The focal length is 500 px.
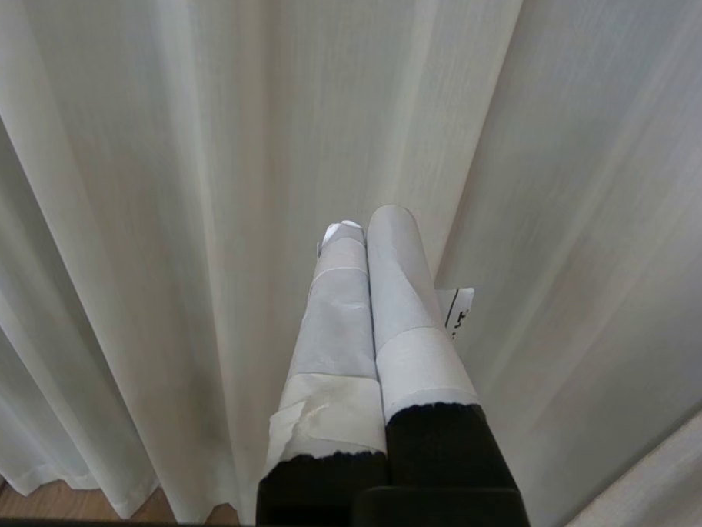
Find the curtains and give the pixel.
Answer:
(138, 178)

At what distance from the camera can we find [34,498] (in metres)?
0.931

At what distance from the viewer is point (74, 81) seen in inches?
14.26

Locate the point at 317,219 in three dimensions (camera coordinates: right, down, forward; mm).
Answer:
(-33, -42, 472)

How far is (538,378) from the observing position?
1.940 feet

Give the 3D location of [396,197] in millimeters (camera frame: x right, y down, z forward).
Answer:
(40, -59, 445)

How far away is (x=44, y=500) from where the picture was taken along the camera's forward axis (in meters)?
0.933

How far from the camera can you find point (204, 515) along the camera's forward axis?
2.925ft

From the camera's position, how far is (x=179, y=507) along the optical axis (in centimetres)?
83.0

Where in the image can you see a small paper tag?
(457, 311)

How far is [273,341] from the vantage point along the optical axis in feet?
1.881

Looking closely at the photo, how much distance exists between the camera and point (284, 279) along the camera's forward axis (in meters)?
0.519
